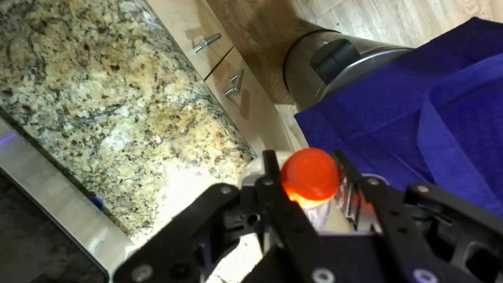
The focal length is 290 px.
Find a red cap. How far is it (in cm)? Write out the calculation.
Position in the image: (309, 170)
Edge pixels: (297, 151), (323, 202)
Apparent span = √((323 − 297)² + (202 − 151)²) = 57 px
Actual span ≈ 3.0 cm
Depth = focal length × actual span / apparent span = 290 × 3.0 / 57 = 15.3 cm
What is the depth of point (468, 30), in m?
0.447
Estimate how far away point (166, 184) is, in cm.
35.7
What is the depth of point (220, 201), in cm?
11.1
